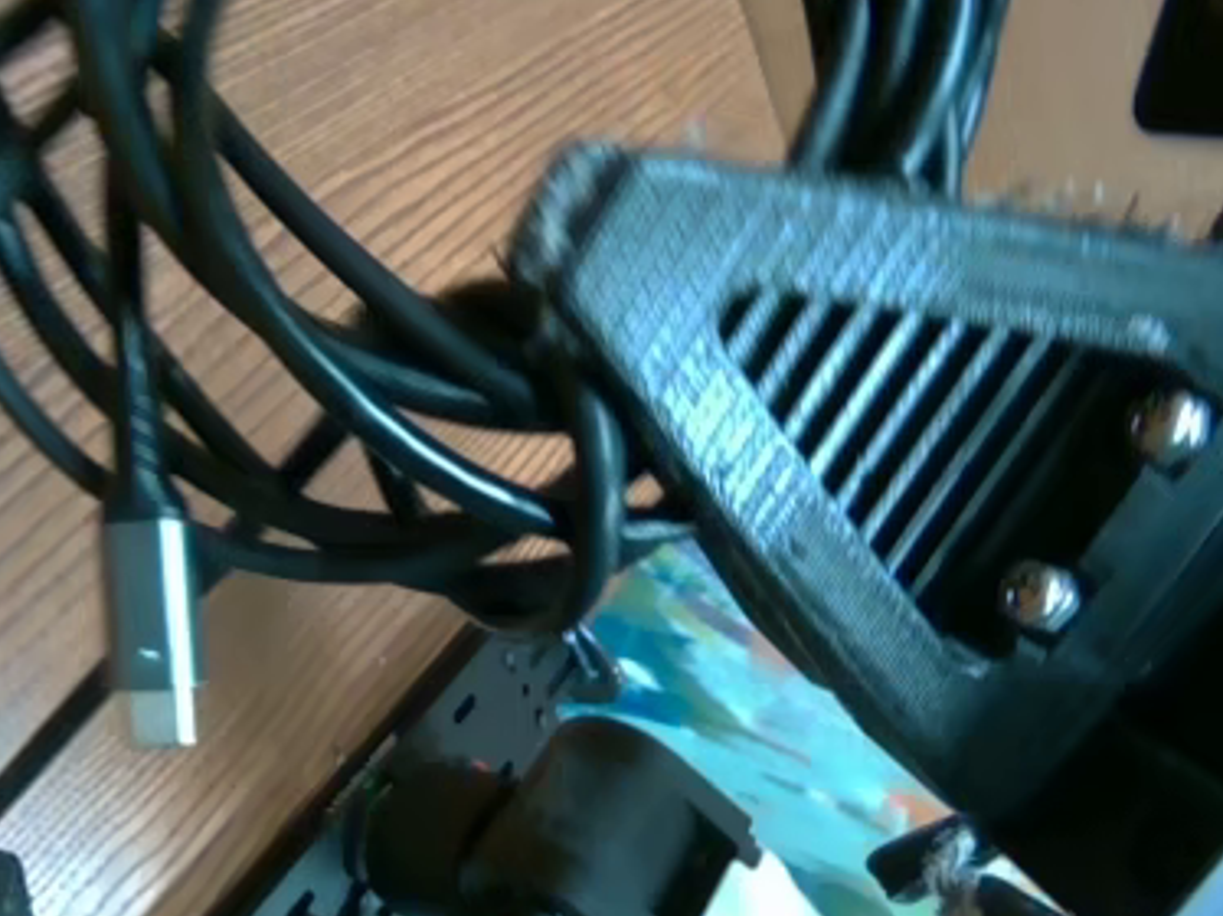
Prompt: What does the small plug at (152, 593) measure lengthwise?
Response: It comes to about 0.028 m.

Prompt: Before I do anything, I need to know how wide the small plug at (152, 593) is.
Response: Probably around 0.010 m.

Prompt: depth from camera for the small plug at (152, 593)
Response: It's 0.126 m away.

